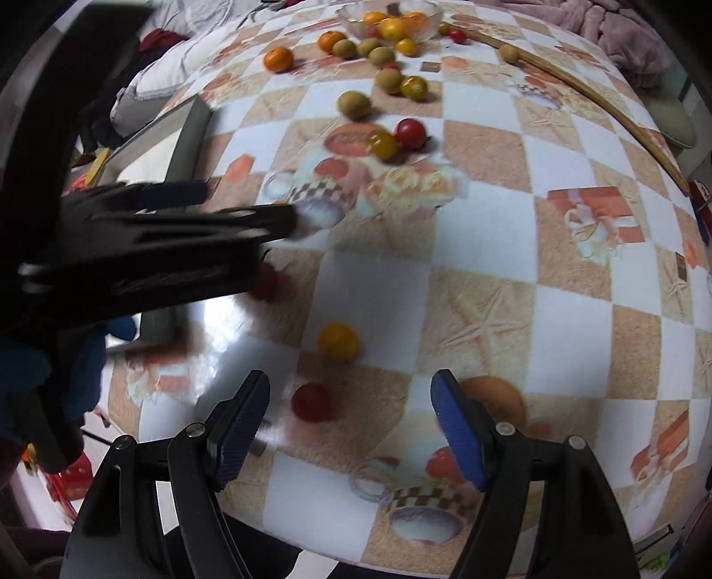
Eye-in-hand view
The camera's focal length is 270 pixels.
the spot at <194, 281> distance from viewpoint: 8 cm.
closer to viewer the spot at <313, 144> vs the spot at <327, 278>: The spot at <327, 278>.
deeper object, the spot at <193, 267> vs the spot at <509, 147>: The spot at <509, 147>.
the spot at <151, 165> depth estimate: 24 cm.
